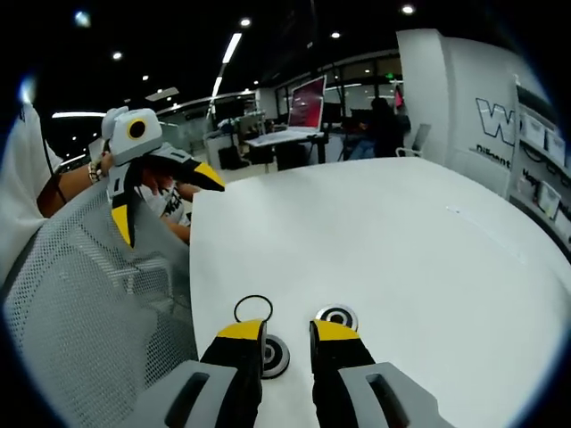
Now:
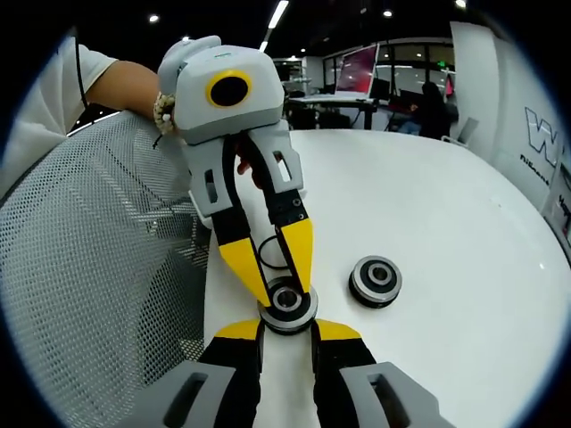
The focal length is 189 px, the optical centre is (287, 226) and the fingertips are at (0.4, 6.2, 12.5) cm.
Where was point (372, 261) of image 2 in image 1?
[330, 310]
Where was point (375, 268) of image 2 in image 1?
[332, 316]
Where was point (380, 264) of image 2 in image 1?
[337, 311]
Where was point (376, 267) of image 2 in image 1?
[333, 315]
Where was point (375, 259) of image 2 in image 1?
[332, 308]
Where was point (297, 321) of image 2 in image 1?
[275, 368]
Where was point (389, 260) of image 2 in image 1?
[344, 307]
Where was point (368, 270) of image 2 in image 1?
[326, 318]
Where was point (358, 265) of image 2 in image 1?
[318, 314]
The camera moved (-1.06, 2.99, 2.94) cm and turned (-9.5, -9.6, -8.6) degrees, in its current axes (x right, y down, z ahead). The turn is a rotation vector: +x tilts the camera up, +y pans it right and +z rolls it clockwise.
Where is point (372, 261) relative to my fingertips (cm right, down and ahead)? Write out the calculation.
Same point in image 1: (330, 310)
Lens distortion: too large to triangulate
Depth by eye ≈ 13.9 cm
Right of the camera ≈ 6.8 cm
Down from the camera ≈ 2.8 cm
Offset = (right, down, depth) - fingertips = (6.8, 2.8, 13.9) - (0.4, 6.2, 12.5) = (6.4, -3.4, 1.4) cm
Would closing now pinch that exact spot? no
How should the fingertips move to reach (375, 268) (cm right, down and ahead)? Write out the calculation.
Same point in image 1: (332, 316)
Lens distortion: too large to triangulate
Depth by eye ≈ 13.2 cm
Right of the camera ≈ 6.7 cm
Down from the camera ≈ 3.3 cm
Offset = (right, down, depth) - fingertips = (6.7, 3.3, 13.2) - (0.4, 6.2, 12.5) = (6.3, -2.9, 0.7) cm
Would closing now pinch that exact spot? no
